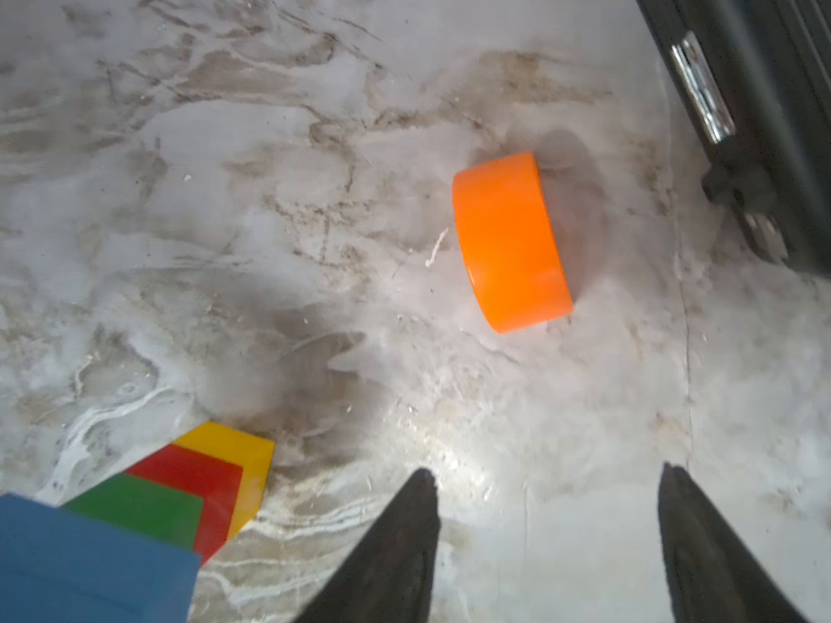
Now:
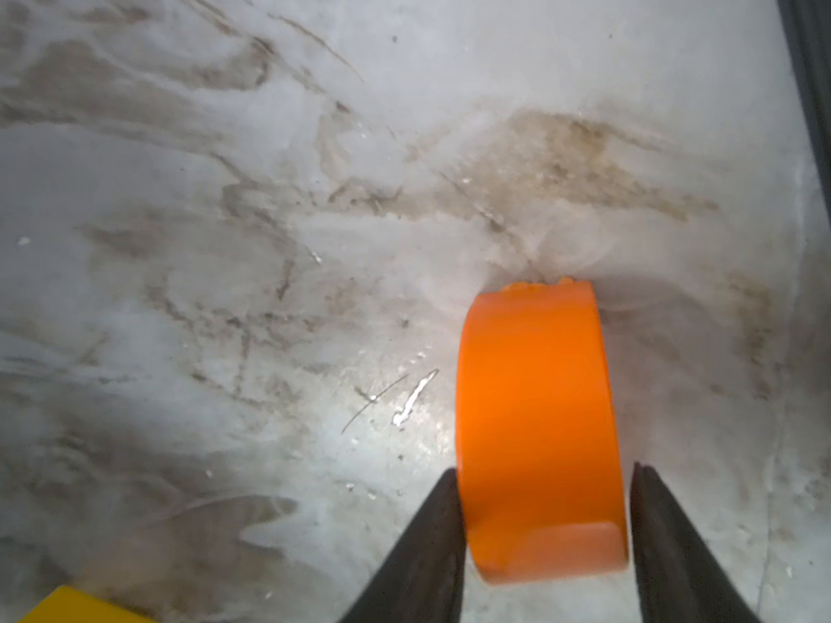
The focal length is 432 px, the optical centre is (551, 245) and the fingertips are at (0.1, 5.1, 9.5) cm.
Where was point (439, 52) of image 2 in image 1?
[434, 25]
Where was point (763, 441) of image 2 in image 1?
[668, 244]
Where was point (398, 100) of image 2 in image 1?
[412, 57]
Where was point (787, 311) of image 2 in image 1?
[667, 153]
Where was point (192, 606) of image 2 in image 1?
[296, 426]
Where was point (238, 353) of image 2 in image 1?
[322, 232]
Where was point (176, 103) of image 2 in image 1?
[280, 78]
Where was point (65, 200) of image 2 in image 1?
[213, 147]
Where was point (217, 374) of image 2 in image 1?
[309, 249]
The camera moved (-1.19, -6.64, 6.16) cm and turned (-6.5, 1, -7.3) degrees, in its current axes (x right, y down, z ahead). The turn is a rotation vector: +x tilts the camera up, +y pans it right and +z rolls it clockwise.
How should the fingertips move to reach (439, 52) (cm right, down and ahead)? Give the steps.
In image 1: (434, 25)
Lens distortion: small, but non-square pixels can throw off triangulation
Depth ≈ 10.6 cm
Right of the camera ≈ -2.8 cm
Down from the camera ≈ -4.4 cm
Offset = (right, down, depth) − fingertips = (-2.8, -4.4, 10.6) − (0.1, 5.1, 9.5) = (-2.9, -9.5, 1.1) cm
Is that point where the fingertips would close? no
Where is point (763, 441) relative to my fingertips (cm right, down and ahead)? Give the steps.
In image 1: (668, 244)
Lens distortion: small
With the camera's turn undone = (668, 244) rotated by (6.5, -1, 7.3) degrees = (663, 209)
Parallax in y = 209 − 441 = -232 px
Pixels from centre = 209 − 245 = -36 px
Depth = (focal length × move down − pixels from centre × move ahead) ÷ parallax = (432 × (-6.64) − (-36) × 6.16) ÷ (-232) = (-2868.48 − (-221.76)) ÷ (-232) = -2646.72 ÷ (-232) = 11.4 cm
Right of the camera ≈ 5.6 cm
Down from the camera ≈ 4.8 cm
Offset = (right, down, depth) − fingertips = (5.6, 4.8, 11.4) − (0.1, 5.1, 9.5) = (5.5, -0.3, 1.9) cm
Is that point where the fingertips would close? no
